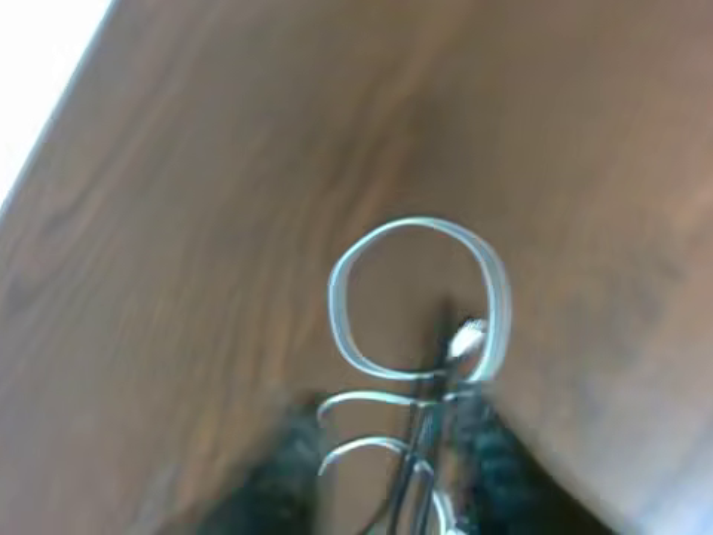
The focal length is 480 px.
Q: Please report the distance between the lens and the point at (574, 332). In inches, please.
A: Maybe 10.8in.
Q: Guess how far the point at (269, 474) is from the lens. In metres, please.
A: I'd say 0.067m.
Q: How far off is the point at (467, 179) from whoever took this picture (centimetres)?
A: I'd estimate 31.1cm.
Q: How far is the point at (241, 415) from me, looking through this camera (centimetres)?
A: It's about 34.9cm away.
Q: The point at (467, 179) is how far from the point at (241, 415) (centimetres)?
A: Around 22.8cm, point to point.
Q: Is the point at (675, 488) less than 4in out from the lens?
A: no
